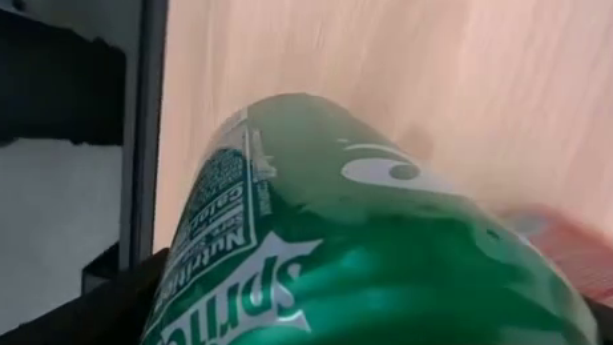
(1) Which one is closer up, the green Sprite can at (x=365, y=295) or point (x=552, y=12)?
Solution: green Sprite can at (x=365, y=295)
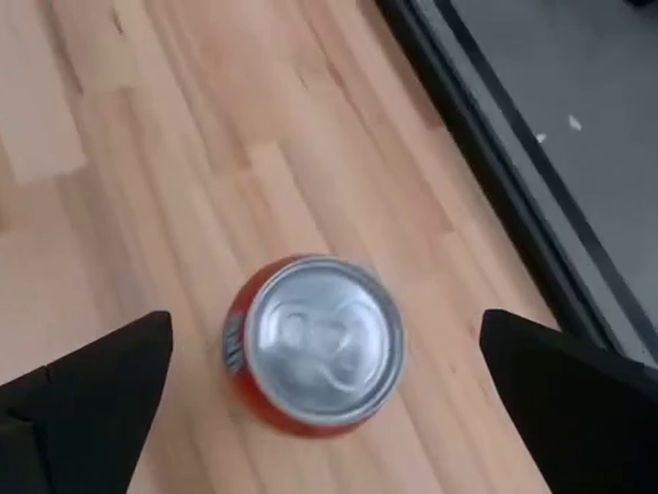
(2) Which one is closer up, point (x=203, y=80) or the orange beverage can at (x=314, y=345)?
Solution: orange beverage can at (x=314, y=345)
